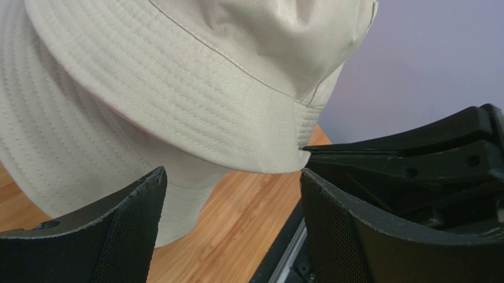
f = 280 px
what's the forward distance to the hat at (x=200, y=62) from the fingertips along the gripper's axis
about 4.1 centimeters
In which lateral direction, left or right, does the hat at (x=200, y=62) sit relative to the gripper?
left
